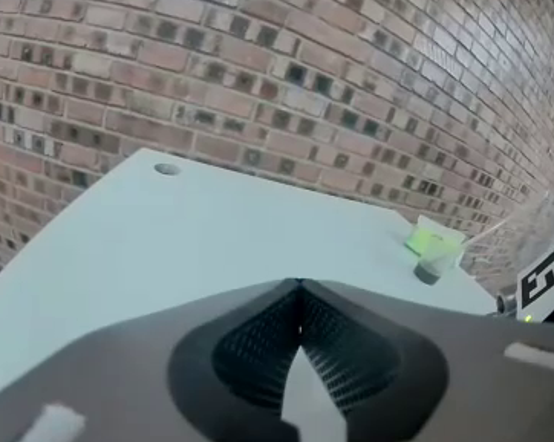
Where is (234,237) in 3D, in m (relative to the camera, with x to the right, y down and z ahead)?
(-0.065, 0.027, 0.362)

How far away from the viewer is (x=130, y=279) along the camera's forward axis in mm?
234

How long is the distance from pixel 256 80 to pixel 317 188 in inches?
13.84

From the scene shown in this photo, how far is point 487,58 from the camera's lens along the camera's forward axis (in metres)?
0.51

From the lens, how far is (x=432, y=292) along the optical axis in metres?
0.38

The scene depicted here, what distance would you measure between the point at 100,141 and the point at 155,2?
0.37 m

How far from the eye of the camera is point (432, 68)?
51.2 centimetres

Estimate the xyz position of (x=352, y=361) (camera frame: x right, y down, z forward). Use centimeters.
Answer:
(2.6, 5.3, 7.9)

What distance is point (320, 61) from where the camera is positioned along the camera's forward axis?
1.551 ft

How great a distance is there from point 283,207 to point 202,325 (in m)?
0.44

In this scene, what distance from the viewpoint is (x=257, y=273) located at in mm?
316

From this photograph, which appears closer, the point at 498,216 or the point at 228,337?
the point at 228,337

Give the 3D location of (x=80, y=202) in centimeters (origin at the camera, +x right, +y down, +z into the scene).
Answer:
(-28.7, -1.2, 28.6)

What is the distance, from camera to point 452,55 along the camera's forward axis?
0.49 m

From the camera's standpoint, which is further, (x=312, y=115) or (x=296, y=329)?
(x=312, y=115)

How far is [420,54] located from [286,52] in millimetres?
415

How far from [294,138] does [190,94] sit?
28.6 centimetres

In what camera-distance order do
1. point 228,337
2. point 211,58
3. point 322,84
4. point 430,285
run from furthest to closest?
point 322,84
point 211,58
point 430,285
point 228,337

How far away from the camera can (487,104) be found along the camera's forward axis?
0.61 metres

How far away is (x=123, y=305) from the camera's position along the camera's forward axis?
207 millimetres

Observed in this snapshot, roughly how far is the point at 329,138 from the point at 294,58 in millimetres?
233

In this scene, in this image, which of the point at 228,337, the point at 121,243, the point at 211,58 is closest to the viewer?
the point at 228,337
